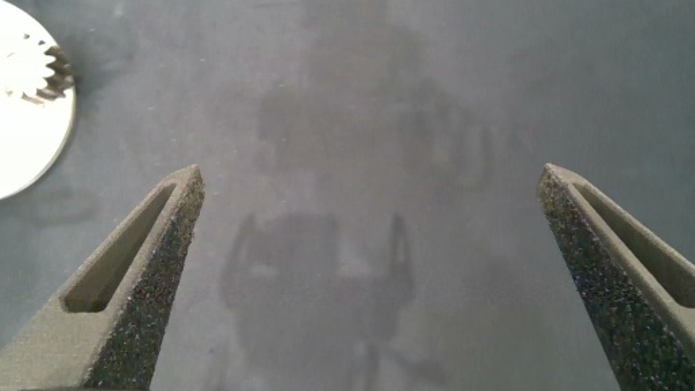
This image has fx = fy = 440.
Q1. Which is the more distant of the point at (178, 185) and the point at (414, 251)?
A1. The point at (414, 251), I'd say.

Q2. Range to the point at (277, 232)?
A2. Its depth is about 298 mm.

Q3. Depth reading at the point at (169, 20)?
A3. I'd say 297 mm.

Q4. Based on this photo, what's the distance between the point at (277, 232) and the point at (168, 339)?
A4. Somewhere around 101 mm.

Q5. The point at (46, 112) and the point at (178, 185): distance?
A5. Roughly 235 mm.

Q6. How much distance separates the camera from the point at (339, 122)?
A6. Looks like 308 mm.

